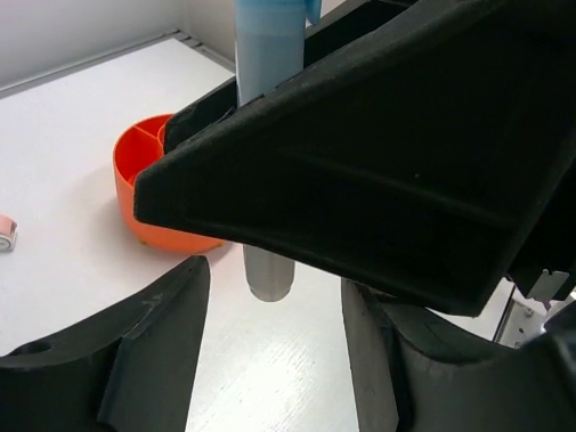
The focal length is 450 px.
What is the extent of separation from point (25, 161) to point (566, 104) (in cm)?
59.5

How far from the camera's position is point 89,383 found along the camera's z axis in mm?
62

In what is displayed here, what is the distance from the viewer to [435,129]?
86mm

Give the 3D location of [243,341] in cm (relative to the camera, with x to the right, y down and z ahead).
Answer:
(-4.4, 12.5, 44.3)

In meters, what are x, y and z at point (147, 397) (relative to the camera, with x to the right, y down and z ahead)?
(-0.027, 0.035, 0.086)

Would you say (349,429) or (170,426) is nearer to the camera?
(170,426)

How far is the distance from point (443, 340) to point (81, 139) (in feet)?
1.983

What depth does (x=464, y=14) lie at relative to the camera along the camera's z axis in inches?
2.88

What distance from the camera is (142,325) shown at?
0.088 m

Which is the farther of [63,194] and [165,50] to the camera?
[165,50]

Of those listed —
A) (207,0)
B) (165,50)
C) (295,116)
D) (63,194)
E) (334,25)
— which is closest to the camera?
(295,116)

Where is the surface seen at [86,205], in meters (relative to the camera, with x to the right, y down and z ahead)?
(-0.234, -0.012, 0.515)

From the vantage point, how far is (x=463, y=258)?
0.321 ft

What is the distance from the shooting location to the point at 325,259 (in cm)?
10.0

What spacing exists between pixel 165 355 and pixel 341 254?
0.045 m

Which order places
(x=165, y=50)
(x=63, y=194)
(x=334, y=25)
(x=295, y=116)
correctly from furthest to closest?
1. (x=165, y=50)
2. (x=63, y=194)
3. (x=334, y=25)
4. (x=295, y=116)

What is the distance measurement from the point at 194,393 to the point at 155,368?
0.338m

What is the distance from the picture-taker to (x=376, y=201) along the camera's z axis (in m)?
0.095

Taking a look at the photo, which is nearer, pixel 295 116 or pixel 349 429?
pixel 295 116

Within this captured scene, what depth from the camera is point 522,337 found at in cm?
51.0

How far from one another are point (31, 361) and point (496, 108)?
0.087 metres

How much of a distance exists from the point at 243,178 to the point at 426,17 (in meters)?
0.046

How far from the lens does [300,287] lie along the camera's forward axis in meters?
0.502
